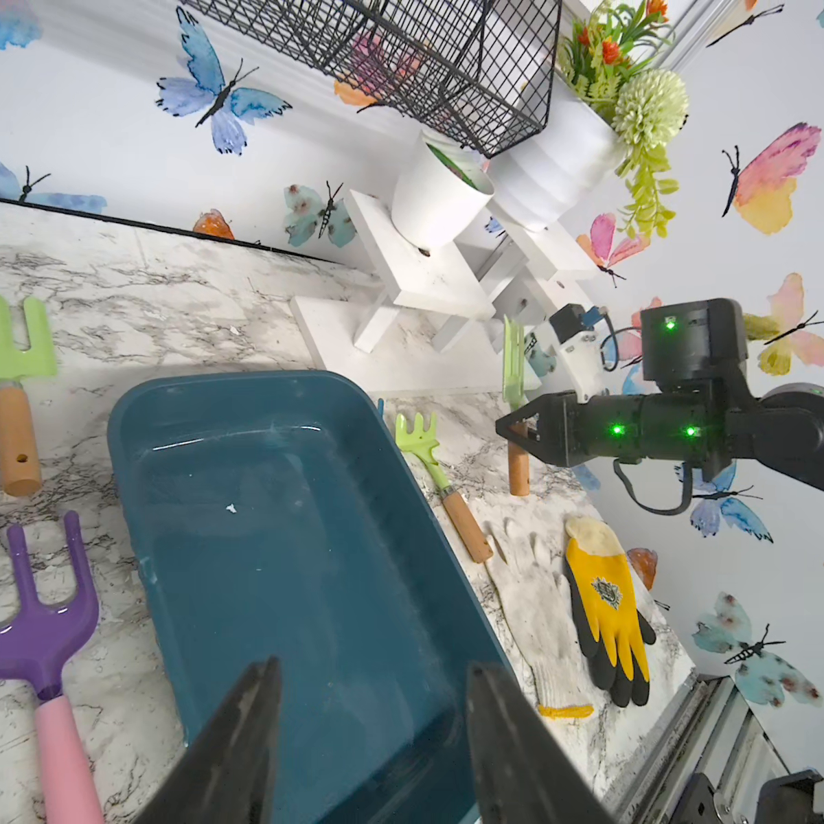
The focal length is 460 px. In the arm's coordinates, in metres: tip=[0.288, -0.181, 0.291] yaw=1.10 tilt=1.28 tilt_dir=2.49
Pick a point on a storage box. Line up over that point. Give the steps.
Storage box: at (311, 542)
Spot straight below the gripper: (128, 813)
Gap right in the picture ≈ 0.096 m
Gap up in the picture ≈ 0.189 m
Picture right, in the arm's axes = (cos(yaw), sin(yaw)) = (cos(1.10), sin(1.10)) = (0.454, 0.891)
Picture up, in the arm's axes = (-sin(yaw), cos(yaw)) = (-0.891, 0.454)
Move = gap right × picture right + gap up × picture up = 0.096 × (0.454, 0.891) + 0.189 × (-0.891, 0.454) = (-0.125, 0.171) m
New position = tip + move = (0.288, -0.181) + (-0.125, 0.171) = (0.163, -0.010) m
Distance to move = √((-0.125)² + 0.171²) = 0.212 m
Lined up before moving (within 0.02 m)? 0.212 ≥ 0.02, so no
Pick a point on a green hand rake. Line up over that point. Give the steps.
Green hand rake: at (513, 356)
Spot straight below the gripper: (128, 813)
Gap right in the picture ≈ 0.217 m
Gap up in the picture ≈ 0.329 m
Picture right, in the arm's axes = (cos(yaw), sin(yaw)) = (cos(1.10), sin(1.10)) = (0.454, 0.891)
Picture up, in the arm's axes = (-sin(yaw), cos(yaw)) = (-0.891, 0.454)
Move = gap right × picture right + gap up × picture up = 0.217 × (0.454, 0.891) + 0.329 × (-0.891, 0.454) = (-0.195, 0.343) m
New position = tip + move = (0.288, -0.181) + (-0.195, 0.343) = (0.093, 0.162) m
Distance to move = √((-0.195)² + 0.343²) = 0.395 m
Lined up before moving (within 0.02 m)? 0.395 ≥ 0.02, so no
